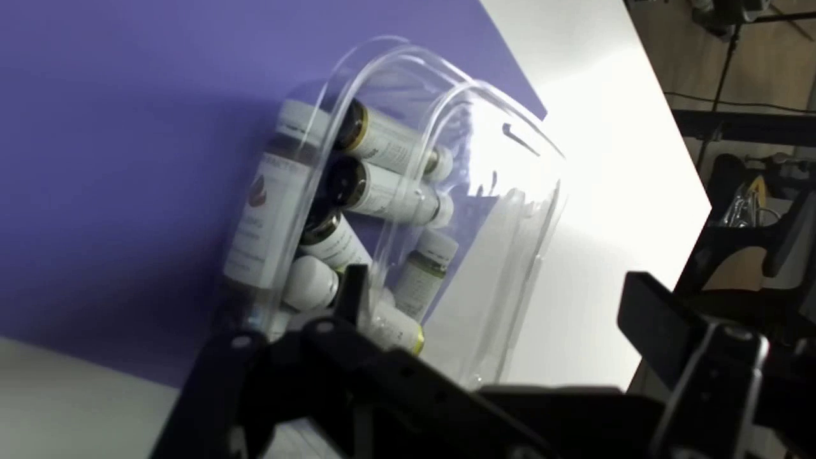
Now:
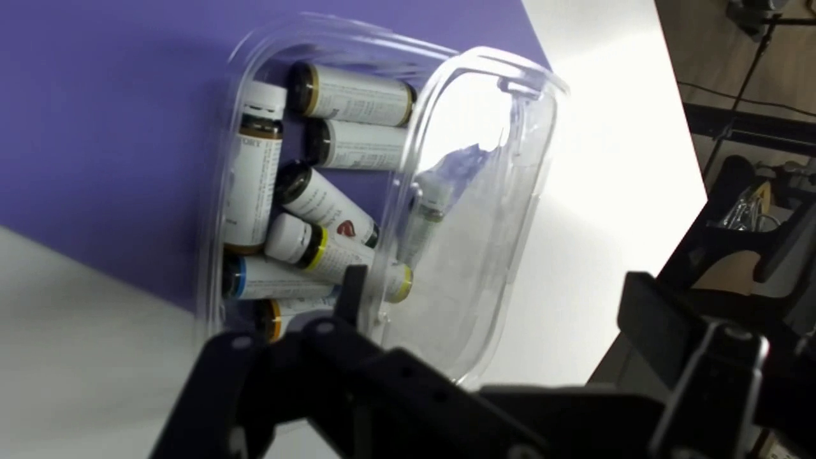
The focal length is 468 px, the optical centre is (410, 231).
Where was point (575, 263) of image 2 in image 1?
[592, 281]
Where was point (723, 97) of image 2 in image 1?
[702, 101]
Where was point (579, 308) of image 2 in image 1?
[601, 325]
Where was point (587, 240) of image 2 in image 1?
[600, 256]
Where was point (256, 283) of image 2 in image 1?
hidden
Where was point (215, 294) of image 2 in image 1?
hidden
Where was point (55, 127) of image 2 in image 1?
[73, 211]
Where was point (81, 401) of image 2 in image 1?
out of view
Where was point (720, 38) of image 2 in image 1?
[690, 43]
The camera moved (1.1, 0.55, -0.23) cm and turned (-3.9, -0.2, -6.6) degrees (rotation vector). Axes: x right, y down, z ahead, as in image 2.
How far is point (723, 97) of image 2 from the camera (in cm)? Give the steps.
Same point in image 1: (702, 101)
Lens distortion: small
Without the rotation = (702, 101) rotated by (3.9, 0.2, 6.6) degrees = (725, 101)
Disparity in y = 101 - 97 = 4 px, too small to triangulate
Estimated depth ~ 215.1 cm
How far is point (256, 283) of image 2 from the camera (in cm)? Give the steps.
Same point in image 1: hidden, so can't triangulate
Estimated depth ~ 22.5 cm
